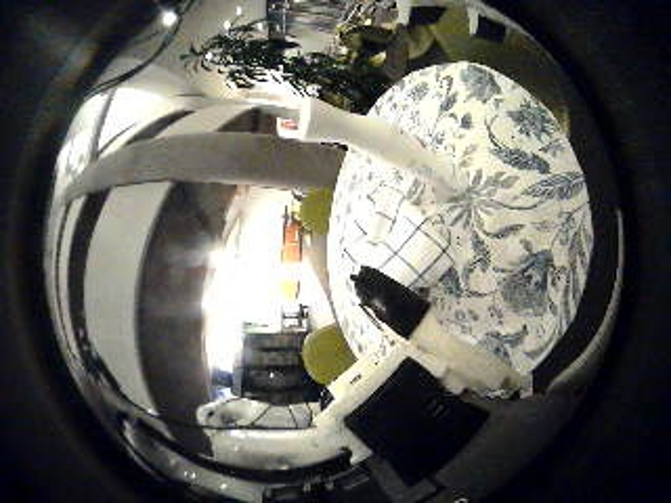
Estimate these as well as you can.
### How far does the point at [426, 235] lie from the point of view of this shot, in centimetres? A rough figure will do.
23 centimetres

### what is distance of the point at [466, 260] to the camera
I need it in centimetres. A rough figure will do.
20 centimetres

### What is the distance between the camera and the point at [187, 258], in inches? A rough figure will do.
68 inches

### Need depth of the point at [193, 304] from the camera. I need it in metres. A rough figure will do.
1.89 metres

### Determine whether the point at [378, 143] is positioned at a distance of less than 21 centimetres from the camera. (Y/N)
Y

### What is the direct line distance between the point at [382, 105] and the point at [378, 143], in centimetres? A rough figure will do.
47 centimetres

